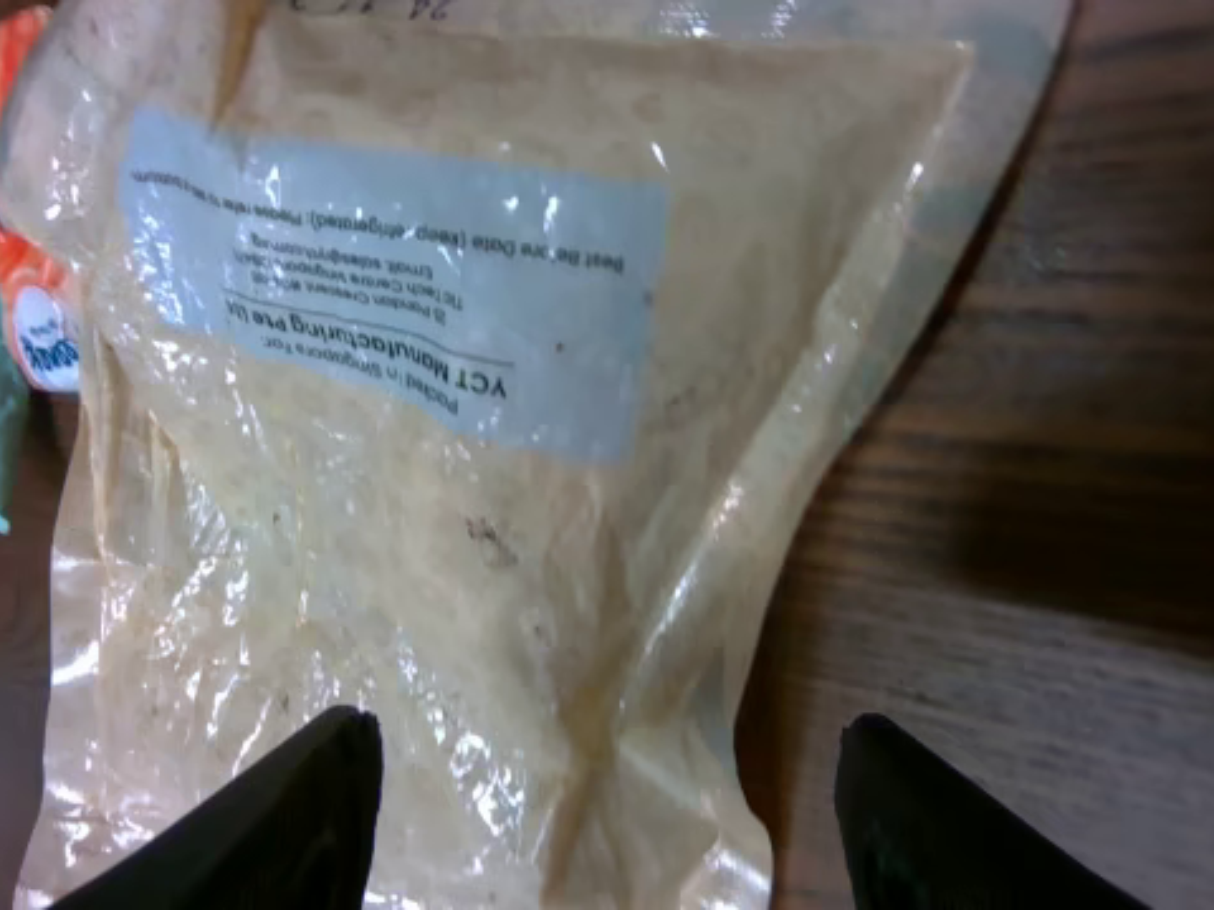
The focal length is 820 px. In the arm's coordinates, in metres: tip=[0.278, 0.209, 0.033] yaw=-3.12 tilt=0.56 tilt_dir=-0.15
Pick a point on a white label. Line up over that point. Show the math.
White label: pixel (436, 276)
Spot straight below the gripper: (748, 604)
Offset right in the picture ≈ -0.033 m
Offset up in the picture ≈ 0.051 m
Picture right, in the arm's axes = (cos(yaw), sin(yaw)) = (cos(-3.12), sin(-3.12)) = (-1.000, -0.022)
Picture up, in the arm's axes = (-sin(yaw), cos(yaw)) = (0.022, -1.000)
Move = offset right · picture right + offset up · picture up = -0.033 · (-1.000, -0.022) + 0.051 · (0.022, -1.000) = (0.034, -0.050) m
Target = tip + move = (0.278, 0.209) + (0.034, -0.050) = (0.312, 0.159) m
Distance to move = √(0.034² + (-0.050)²) = 0.060 m
Lined up to begin with (within 0.02 m)? 0.060 ≥ 0.02, so no
